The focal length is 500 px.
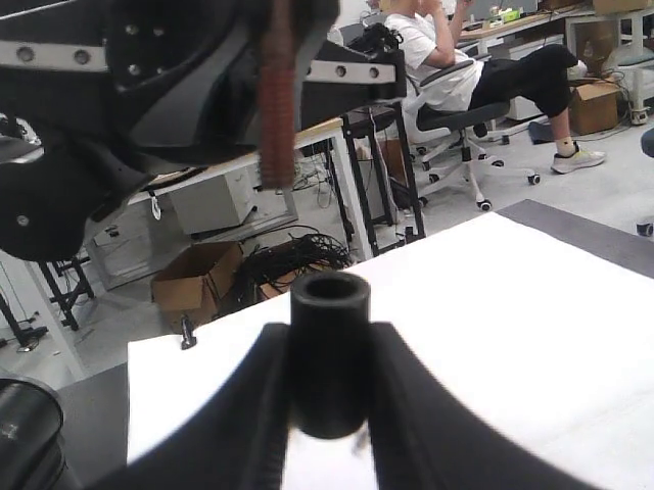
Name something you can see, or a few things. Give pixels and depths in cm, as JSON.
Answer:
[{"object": "black sleeve", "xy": [329, 348], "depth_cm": 10.4}]

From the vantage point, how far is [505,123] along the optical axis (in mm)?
3248

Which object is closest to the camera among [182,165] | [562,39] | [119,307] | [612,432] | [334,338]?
[334,338]

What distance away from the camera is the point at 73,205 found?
19.6 centimetres

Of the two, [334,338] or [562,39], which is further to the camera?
[562,39]

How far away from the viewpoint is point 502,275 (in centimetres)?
65.6

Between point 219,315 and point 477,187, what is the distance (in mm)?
1417

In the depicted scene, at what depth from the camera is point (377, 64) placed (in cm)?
20.1

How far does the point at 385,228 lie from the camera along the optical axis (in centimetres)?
249.4

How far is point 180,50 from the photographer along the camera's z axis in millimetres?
137

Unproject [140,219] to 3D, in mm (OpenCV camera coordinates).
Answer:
(-1152, -23, 3095)

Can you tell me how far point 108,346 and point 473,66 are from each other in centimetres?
194.9

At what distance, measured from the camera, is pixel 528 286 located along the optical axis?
2.027 ft

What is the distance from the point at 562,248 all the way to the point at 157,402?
0.547 metres

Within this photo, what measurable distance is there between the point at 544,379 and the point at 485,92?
1991 millimetres

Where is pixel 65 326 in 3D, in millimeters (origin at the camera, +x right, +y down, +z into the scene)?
(-1183, 461, 2285)

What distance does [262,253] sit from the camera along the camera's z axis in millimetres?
2115

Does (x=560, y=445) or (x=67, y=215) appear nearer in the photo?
(x=67, y=215)
